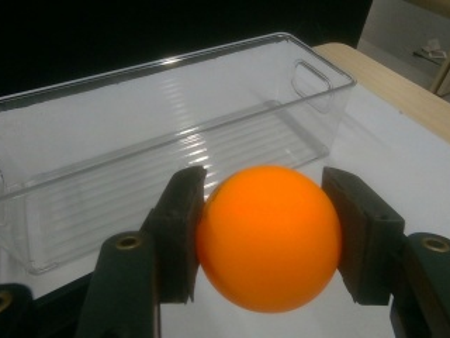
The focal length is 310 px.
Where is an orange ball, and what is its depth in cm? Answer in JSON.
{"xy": [269, 242], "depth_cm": 7.2}
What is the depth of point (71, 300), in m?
0.06
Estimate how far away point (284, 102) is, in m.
0.32
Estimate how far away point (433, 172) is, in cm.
26.5
